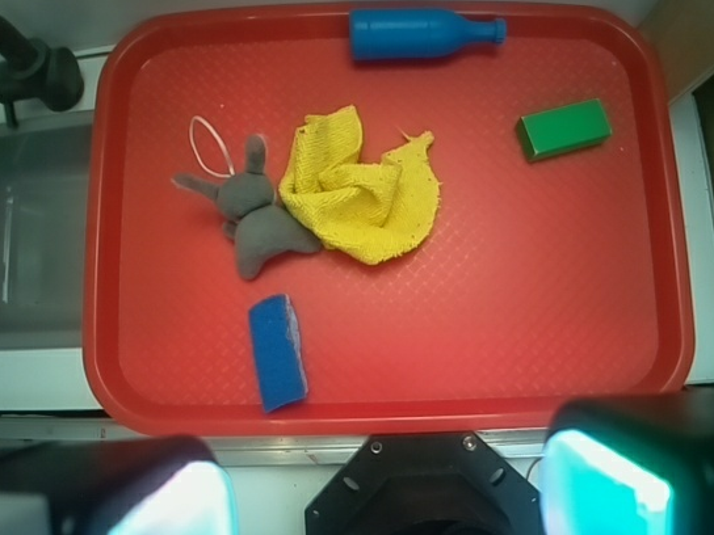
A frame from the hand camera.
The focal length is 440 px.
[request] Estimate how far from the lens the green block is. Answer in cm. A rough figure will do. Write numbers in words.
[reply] Thirty-one centimetres.
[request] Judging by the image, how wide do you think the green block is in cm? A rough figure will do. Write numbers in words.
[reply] Three centimetres.
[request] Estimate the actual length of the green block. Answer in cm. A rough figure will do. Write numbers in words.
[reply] Seven centimetres.
